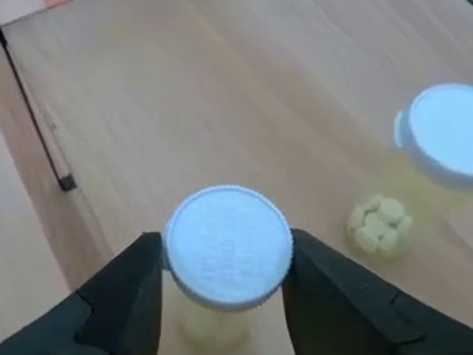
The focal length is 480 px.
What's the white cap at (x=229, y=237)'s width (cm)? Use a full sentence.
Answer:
The white cap at (x=229, y=237) has a width of 2.6cm.
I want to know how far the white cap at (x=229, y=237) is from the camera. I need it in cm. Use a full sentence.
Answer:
The distance between the lens and the white cap at (x=229, y=237) is 10.0cm.
